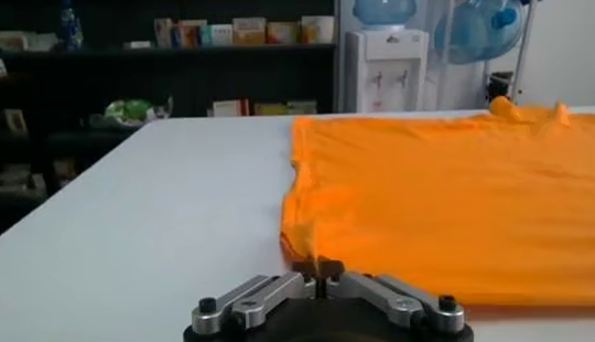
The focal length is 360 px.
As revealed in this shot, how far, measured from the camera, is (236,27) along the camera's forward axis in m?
1.680

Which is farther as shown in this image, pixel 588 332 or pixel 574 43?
pixel 574 43

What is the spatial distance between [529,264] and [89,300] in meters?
0.311

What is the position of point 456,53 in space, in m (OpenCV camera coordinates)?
(0.684, -0.503, 1.572)

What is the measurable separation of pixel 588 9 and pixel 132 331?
7.781 feet

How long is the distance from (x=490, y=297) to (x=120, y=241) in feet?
0.939

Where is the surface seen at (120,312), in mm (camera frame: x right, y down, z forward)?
(-115, 92, 231)

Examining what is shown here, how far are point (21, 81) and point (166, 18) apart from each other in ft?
2.226

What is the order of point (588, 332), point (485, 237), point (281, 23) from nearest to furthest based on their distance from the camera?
point (588, 332) < point (485, 237) < point (281, 23)

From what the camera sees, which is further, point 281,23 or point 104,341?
point 281,23

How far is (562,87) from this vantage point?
1.946m

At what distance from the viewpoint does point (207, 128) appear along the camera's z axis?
60.7 cm

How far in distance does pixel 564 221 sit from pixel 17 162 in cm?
250.8

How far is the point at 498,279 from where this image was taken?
0.246m

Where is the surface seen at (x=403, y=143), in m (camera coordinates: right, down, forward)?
(0.146, -0.037, 0.500)

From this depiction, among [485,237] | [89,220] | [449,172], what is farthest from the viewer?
[449,172]

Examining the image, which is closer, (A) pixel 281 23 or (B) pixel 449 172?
(B) pixel 449 172

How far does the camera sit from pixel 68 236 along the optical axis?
12.51 inches

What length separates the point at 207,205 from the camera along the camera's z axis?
1.185 feet

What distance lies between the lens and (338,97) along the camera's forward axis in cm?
183.9

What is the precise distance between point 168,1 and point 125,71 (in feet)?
1.331

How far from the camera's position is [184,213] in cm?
34.9

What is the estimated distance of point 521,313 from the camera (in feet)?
0.721
